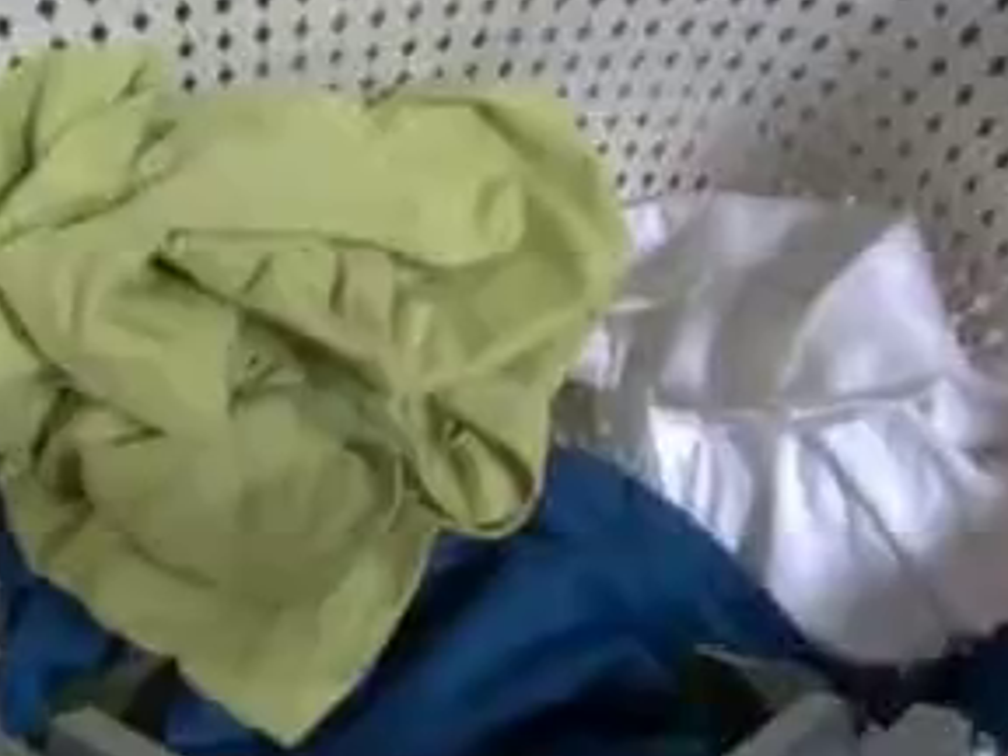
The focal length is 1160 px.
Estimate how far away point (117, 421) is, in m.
0.314
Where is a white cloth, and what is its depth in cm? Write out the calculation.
Position in the image: (824, 414)
Edges: (725, 547), (939, 297)
Span in pixels = sqrt((939 - 725)^2 + (547 - 297)^2) = 329 px
Real span ≈ 9.8 cm
Depth = focal length * real span / span in pixels = 1160 * 9.8 / 329 = 34.6 cm
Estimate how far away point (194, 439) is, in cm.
31.5
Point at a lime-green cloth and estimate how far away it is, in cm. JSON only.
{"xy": [267, 330], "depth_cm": 32.2}
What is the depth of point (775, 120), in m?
0.411
